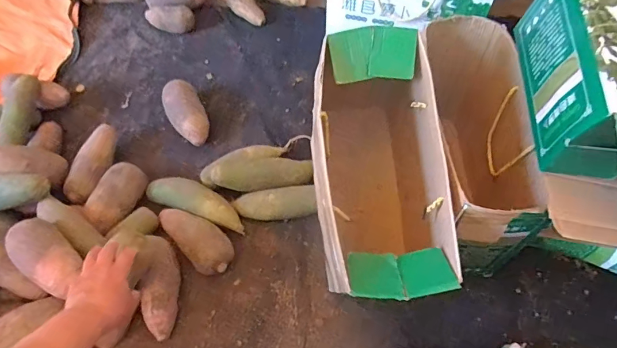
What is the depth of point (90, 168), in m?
0.819
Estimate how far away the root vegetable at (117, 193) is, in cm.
79.4
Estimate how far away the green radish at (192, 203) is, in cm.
81.9
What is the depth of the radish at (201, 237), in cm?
78.3
